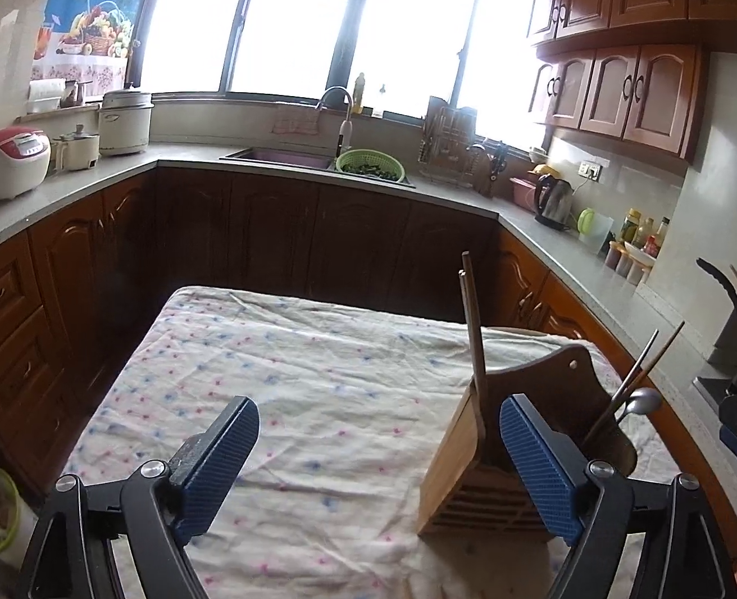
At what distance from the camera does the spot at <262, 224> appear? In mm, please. 1321 mm or so.
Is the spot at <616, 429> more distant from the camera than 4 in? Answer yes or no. yes
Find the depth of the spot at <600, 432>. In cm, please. Looks like 23 cm.
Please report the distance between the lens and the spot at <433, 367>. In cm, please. Roughly 47 cm.
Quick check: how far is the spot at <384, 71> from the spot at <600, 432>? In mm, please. They're about 2014 mm apart.
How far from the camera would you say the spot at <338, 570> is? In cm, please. 21 cm or so.
